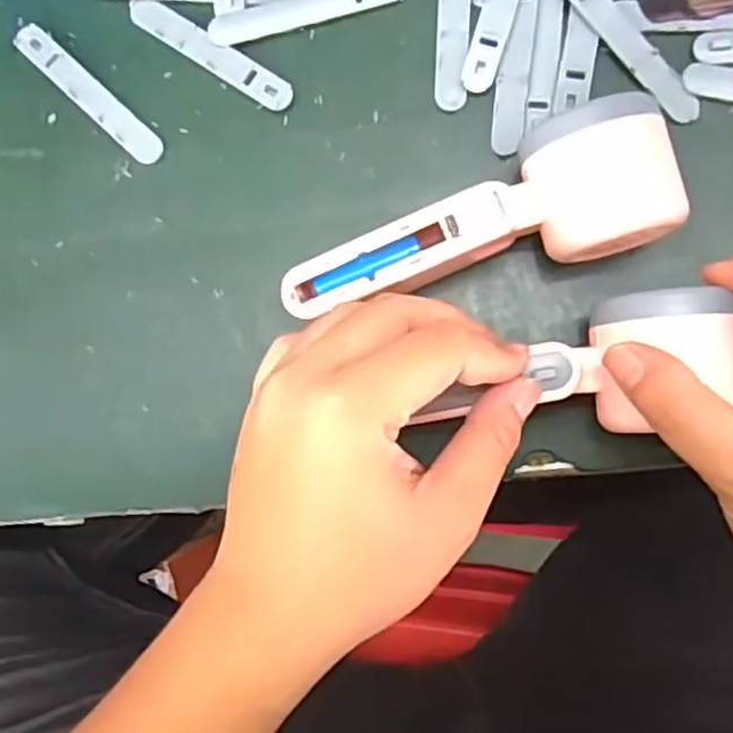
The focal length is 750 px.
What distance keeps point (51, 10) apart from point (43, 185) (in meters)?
0.088

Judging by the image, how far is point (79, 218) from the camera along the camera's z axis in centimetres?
36.9

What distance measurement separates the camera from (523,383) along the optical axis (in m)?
0.286

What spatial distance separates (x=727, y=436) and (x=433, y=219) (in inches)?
5.39

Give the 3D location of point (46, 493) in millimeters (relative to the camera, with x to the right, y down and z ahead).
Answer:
(-154, 61, 366)

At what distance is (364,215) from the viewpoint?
1.160ft

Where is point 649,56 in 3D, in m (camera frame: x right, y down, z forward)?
(0.127, -0.139, 0.331)

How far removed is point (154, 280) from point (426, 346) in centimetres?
16.6

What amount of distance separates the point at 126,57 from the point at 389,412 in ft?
0.803

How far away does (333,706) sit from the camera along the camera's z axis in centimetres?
46.7

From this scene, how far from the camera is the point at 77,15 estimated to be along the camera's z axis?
0.372 meters

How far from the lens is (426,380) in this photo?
0.821ft

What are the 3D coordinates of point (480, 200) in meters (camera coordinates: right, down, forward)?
(0.046, -0.067, 0.300)

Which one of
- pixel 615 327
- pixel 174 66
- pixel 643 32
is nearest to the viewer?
pixel 615 327

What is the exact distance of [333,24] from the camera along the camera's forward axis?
0.356 metres

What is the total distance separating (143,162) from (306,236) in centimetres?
8.8

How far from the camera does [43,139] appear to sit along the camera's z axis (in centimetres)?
37.3

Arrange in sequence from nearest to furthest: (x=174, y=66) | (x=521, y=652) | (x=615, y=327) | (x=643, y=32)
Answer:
(x=615, y=327) < (x=643, y=32) < (x=174, y=66) < (x=521, y=652)

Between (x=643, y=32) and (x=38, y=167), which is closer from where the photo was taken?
(x=643, y=32)

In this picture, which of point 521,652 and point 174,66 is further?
point 521,652

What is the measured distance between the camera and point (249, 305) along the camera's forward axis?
356mm

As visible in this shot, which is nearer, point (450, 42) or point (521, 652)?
point (450, 42)

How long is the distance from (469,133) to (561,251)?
79 mm
